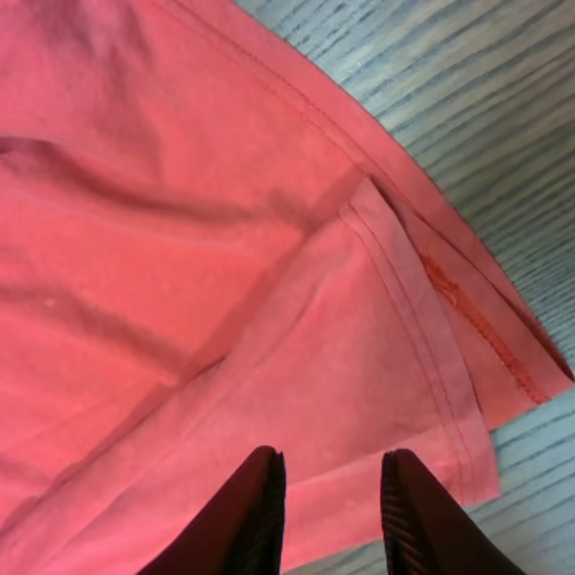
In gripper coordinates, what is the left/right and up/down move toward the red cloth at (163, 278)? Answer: 8.0 centimetres to the left, 2.7 centimetres down
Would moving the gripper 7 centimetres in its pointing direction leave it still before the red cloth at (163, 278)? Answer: yep
